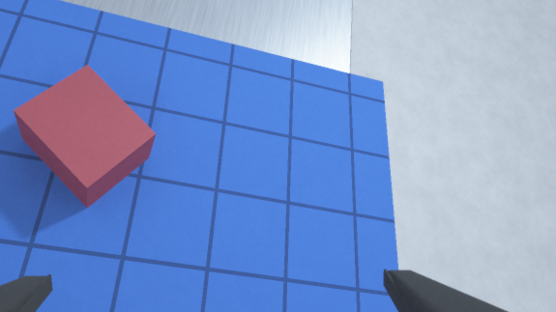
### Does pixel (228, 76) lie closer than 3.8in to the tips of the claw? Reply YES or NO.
NO

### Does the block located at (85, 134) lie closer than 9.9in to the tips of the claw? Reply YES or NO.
YES

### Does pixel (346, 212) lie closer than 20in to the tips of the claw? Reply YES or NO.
YES

